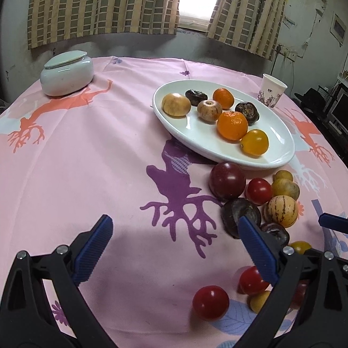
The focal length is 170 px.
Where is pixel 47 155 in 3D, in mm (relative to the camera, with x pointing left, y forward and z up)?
(169, 172, 24)

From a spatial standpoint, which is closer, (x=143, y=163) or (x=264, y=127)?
(x=143, y=163)

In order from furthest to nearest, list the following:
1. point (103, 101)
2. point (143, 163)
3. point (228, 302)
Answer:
point (103, 101) → point (143, 163) → point (228, 302)

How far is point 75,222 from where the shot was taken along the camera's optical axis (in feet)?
0.438

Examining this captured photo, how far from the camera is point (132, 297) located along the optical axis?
0.105m

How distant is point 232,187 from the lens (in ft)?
0.512

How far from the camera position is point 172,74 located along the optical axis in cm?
37.8

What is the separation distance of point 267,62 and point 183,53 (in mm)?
601

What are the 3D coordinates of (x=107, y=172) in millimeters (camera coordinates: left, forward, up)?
(75, 175, 1)

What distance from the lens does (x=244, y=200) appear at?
153 mm

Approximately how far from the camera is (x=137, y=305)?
0.101 meters

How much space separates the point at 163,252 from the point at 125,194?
0.228 feet

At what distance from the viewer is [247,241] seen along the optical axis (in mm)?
94

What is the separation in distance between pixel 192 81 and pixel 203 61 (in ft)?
2.474

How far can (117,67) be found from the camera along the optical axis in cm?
36.8

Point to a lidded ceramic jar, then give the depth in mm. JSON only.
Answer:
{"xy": [67, 73], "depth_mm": 239}

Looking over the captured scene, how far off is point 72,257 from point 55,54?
1.179m

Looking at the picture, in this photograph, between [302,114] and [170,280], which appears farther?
[302,114]

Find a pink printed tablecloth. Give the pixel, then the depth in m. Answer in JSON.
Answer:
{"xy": [73, 166], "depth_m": 0.171}
